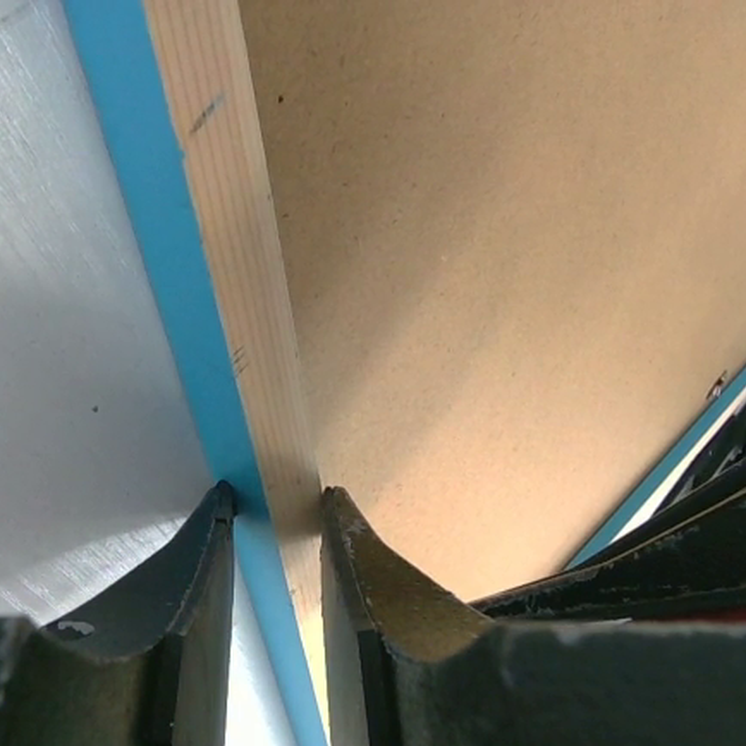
(1) In this image, is the blue strip seen at [112, 38] less than 21 cm from the tips of the fingers?
Solution: Yes.
